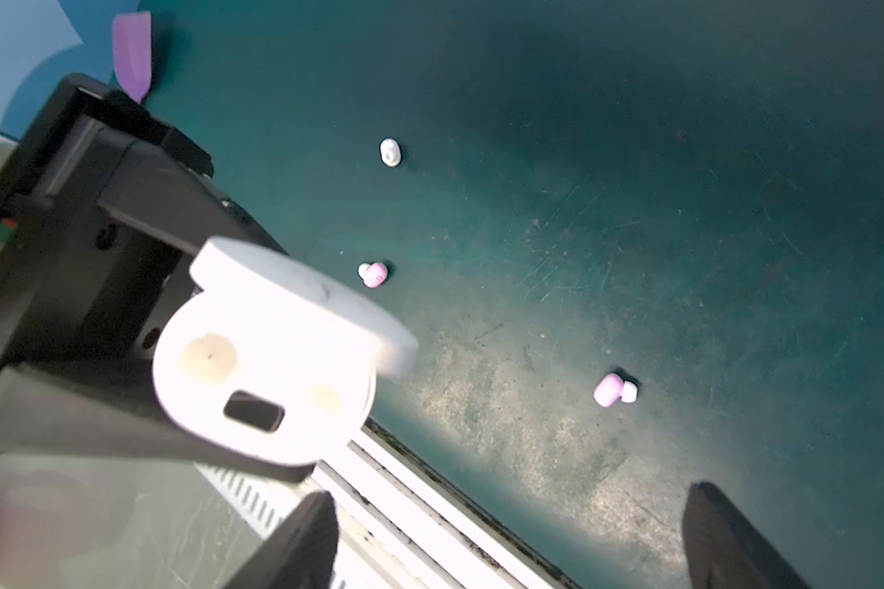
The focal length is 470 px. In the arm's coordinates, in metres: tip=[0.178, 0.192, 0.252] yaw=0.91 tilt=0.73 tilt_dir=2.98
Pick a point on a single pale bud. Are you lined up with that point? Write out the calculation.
Single pale bud: at (390, 153)
Spot straight below the gripper: (630, 377)
Offset right in the image ≈ -0.187 m
Offset up in the image ≈ 0.165 m
Image right, in the arm's axes = (cos(yaw), sin(yaw)) = (cos(0.91), sin(0.91)) = (0.614, 0.790)
Image up, in the arm's axes = (-sin(yaw), cos(yaw)) = (-0.790, 0.614)
Move = offset right × image right + offset up × image up = -0.187 × (0.614, 0.790) + 0.165 × (-0.790, 0.614) = (-0.245, -0.046) m
Target = tip + move = (0.178, 0.192) + (-0.245, -0.046) = (-0.067, 0.146) m
Length of the move = √((-0.245)² + (-0.046)²) = 0.249 m
Lined up (within 0.02 m)? 0.249 ≥ 0.02, so no
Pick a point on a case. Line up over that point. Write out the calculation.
Case: at (261, 368)
Spot straight below the gripper: (630, 377)
Offset right in the image ≈ -0.064 m
Offset up in the image ≈ 0.024 m
Image right, in the arm's axes = (cos(yaw), sin(yaw)) = (cos(0.91), sin(0.91)) = (0.614, 0.790)
Image up, in the arm's axes = (-sin(yaw), cos(yaw)) = (-0.790, 0.614)
Move = offset right × image right + offset up × image up = -0.064 × (0.614, 0.790) + 0.024 × (-0.790, 0.614) = (-0.058, -0.036) m
Target = tip + move = (0.178, 0.192) + (-0.058, -0.036) = (0.120, 0.156) m
Length of the move = √((-0.058)² + (-0.036)²) = 0.068 m
Lined up before the move (within 0.02 m)? 0.068 ≥ 0.02, so no
